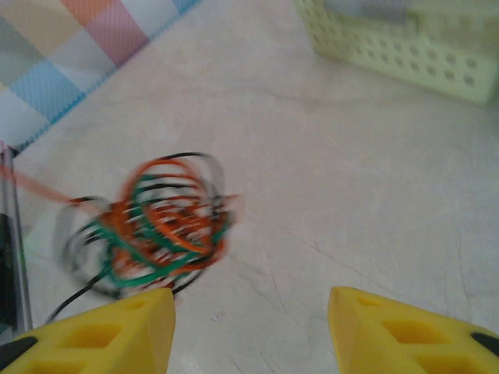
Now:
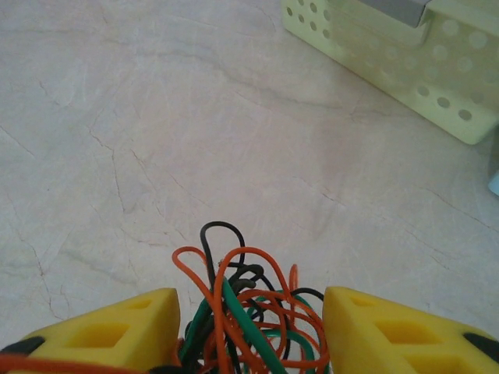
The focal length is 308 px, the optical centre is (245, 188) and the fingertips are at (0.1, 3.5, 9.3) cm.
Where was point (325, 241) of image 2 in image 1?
[367, 200]
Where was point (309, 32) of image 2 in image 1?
[334, 49]
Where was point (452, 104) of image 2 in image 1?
[456, 75]
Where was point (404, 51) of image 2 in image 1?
[405, 44]
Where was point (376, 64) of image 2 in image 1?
[389, 59]
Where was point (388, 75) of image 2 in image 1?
[401, 66]
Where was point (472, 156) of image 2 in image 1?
[488, 112]
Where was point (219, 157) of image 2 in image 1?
[277, 154]
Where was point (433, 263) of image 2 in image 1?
[461, 198]
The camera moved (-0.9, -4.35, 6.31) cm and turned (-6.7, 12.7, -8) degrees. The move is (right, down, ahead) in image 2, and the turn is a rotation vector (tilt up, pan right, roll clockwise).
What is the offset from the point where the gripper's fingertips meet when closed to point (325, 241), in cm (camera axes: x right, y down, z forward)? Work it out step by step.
Match in image 1: (367, 200)
Lens distortion: small
With the camera's turn undone = (367, 200) rotated by (6.7, -12.7, 8) degrees = (293, 176)
Parallax in y = 176 - 241 = -65 px
Pixels from centre = 176 - 188 = -12 px
Depth = (focal length × move down - pixels from centre × move ahead) / parallax = (308 × (-4.35) - (-12) × 6.31) / (-65) = (-1339.8 - (-75.72)) / (-65) = -1264.08 / (-65) = 19.4 cm
Right of the camera = (x - centre x) × depth / focal length = (325 - 245) × 19.4 / 308 = 5.0 cm
Down from the camera = (y - centre y) × depth / focal length = (241 - 188) × 19.4 / 308 = 3.3 cm
Offset = (right, down, depth) - fingertips = (5.0, 3.3, 19.4) - (0.1, 3.5, 9.3) = (4.9, -0.2, 10.1) cm
Between the fingers? no
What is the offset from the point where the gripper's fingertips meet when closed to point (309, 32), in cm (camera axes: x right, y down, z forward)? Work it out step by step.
Match in image 1: (334, 49)
Lens distortion: small
With the camera's turn undone = (334, 49) rotated by (6.7, -12.7, 8) degrees = (288, 20)
Parallax in x = 288 - 309 = -21 px
Pixels from centre = 288 - 245 = 43 px
Depth = (focal length × move right - pixels from centre × move ahead) / parallax = (308 × (-0.9) - 43 × 6.31) / (-21) = (-277.2 - 271.33) / (-21) = -548.53 / (-21) = 26.1 cm
Right of the camera ≈ 5.5 cm
Down from the camera ≈ -13.4 cm
Offset = (right, down, depth) - fingertips = (5.5, -13.4, 26.1) - (0.1, 3.5, 9.3) = (5.4, -16.9, 16.8) cm
Between the fingers? no
